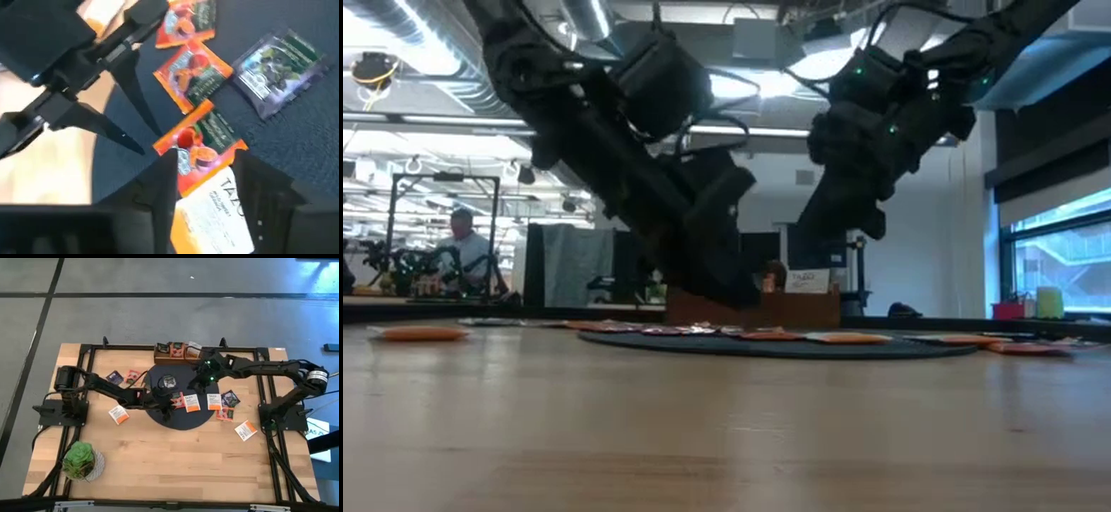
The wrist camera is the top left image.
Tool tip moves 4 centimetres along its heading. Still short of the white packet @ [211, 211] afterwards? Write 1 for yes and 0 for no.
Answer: 1
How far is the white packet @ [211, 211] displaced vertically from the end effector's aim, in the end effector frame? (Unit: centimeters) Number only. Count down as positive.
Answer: 8.0
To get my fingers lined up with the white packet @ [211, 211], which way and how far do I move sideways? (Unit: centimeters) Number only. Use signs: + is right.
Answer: 1.2
